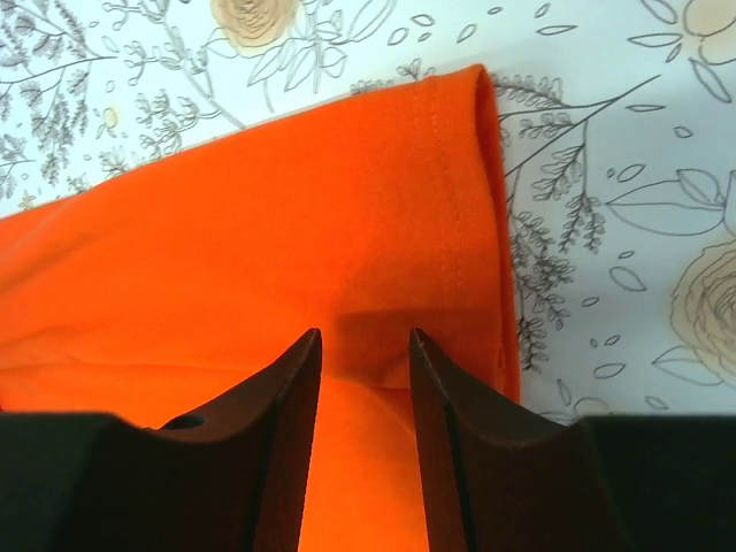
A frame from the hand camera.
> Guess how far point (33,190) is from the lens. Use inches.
9.8 inches
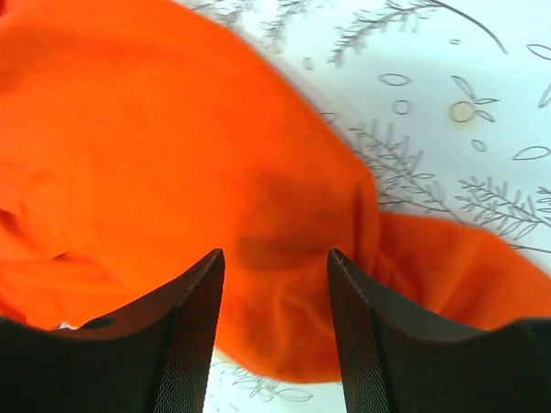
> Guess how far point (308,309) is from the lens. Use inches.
6.6 inches
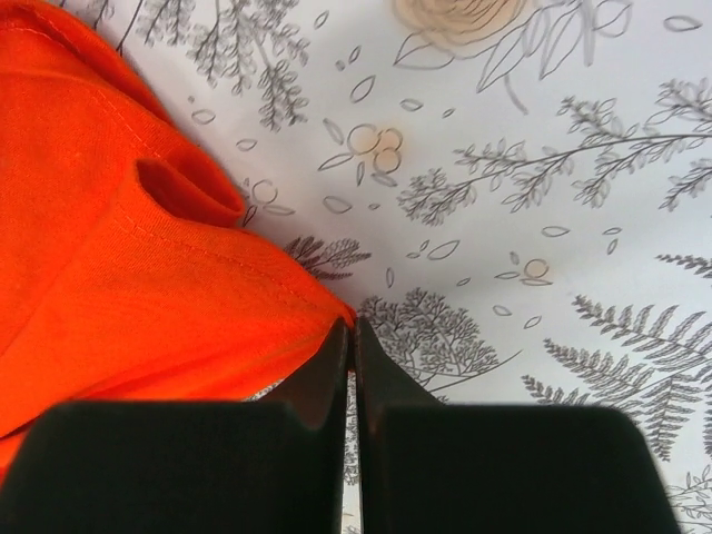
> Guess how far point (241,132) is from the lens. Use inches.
5.3 inches
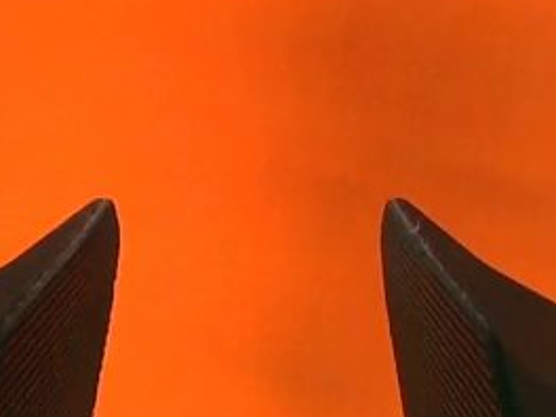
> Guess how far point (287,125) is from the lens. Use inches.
9.7 inches
